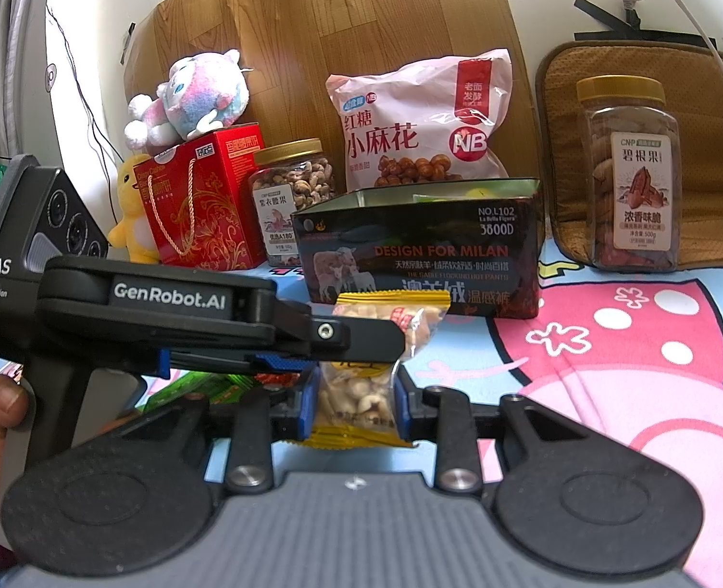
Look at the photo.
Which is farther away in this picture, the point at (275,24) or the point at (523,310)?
The point at (275,24).
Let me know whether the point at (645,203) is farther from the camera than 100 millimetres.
Yes.
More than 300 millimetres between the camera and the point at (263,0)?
Yes.
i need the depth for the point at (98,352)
116 millimetres.
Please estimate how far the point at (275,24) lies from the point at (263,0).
56 millimetres.
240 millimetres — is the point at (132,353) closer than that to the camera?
Yes.
